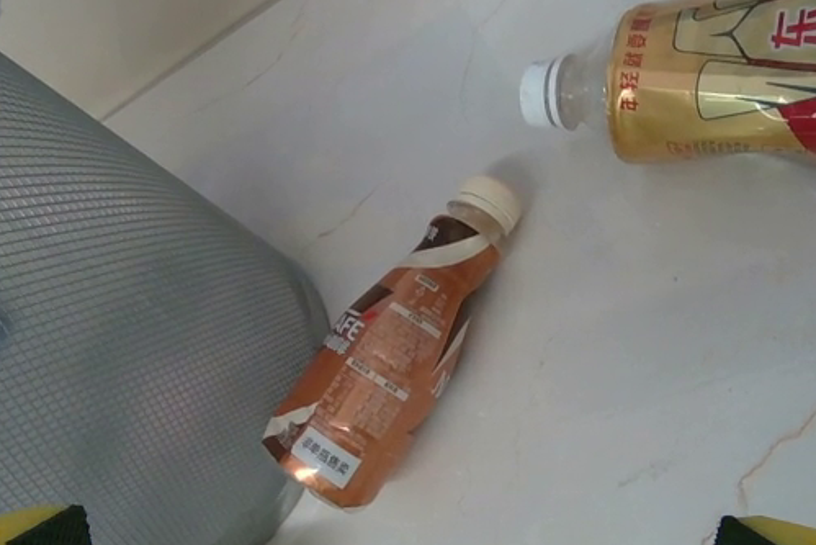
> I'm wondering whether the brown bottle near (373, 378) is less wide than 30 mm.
nope
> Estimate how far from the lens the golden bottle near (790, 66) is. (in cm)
21.3 cm.
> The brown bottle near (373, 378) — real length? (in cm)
I'd say 16.3 cm.
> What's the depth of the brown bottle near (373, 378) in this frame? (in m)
Its depth is about 0.272 m.
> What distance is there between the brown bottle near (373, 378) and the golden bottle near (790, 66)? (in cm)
roughly 18.9 cm
